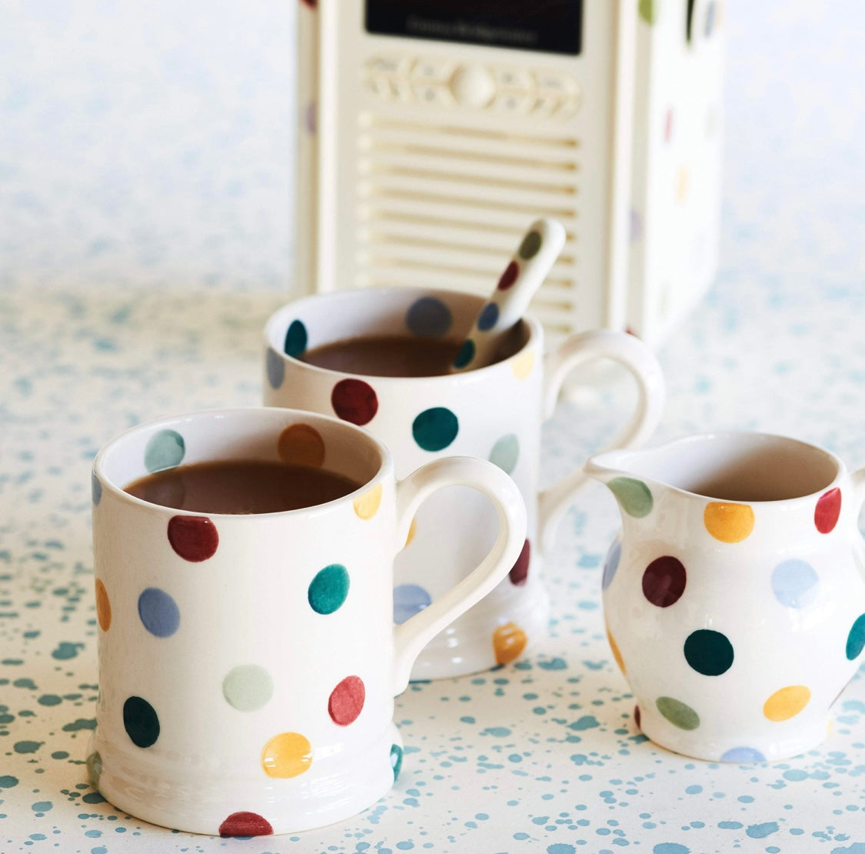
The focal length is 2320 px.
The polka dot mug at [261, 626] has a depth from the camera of 614 mm.
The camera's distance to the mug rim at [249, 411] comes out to 665 mm.
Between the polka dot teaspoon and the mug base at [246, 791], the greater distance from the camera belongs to the polka dot teaspoon.
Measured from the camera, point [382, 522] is 632 mm away.
